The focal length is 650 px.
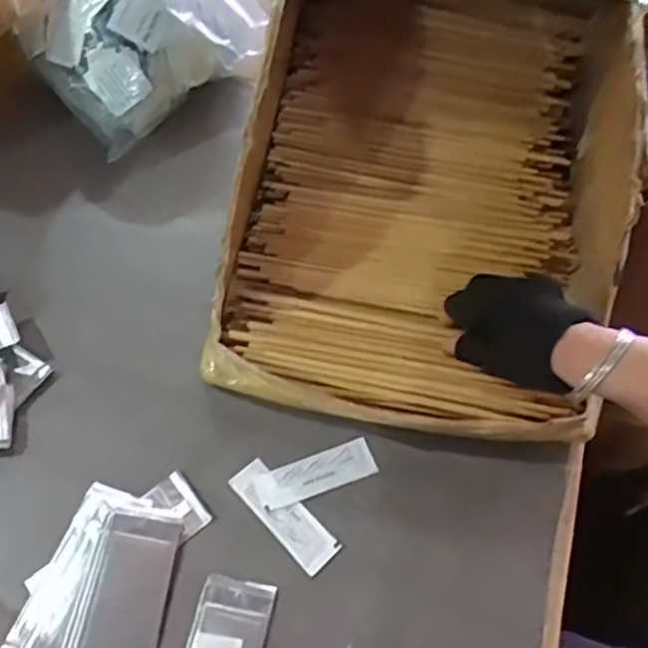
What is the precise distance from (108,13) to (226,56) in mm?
138

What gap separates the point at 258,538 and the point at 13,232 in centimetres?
38.1

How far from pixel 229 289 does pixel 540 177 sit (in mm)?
323

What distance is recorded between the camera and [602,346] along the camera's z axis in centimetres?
44.2

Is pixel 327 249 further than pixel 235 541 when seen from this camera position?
Yes

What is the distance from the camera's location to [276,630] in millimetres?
437

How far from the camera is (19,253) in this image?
24.07 inches

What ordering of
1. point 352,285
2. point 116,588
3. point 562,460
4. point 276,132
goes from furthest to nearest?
1. point 276,132
2. point 352,285
3. point 562,460
4. point 116,588

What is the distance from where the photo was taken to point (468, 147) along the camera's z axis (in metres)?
0.616

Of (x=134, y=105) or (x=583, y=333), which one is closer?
(x=583, y=333)

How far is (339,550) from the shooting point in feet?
1.533

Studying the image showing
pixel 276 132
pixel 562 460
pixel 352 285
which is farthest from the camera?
pixel 276 132

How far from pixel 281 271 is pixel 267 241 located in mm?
34

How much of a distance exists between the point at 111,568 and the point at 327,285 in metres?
0.280

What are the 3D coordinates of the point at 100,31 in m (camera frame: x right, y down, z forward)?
(-0.222, -0.290, 0.644)

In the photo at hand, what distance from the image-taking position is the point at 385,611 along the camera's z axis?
0.447m

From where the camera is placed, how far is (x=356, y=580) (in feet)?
1.499

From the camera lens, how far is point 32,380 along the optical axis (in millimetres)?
535

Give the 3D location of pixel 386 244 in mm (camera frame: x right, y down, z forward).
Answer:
(56, -72, 587)

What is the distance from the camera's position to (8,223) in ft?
2.063

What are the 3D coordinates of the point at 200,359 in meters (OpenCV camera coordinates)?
(-0.102, 0.029, 0.536)

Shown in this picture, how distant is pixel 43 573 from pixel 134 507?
73 millimetres

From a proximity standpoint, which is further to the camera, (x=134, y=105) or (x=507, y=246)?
(x=134, y=105)
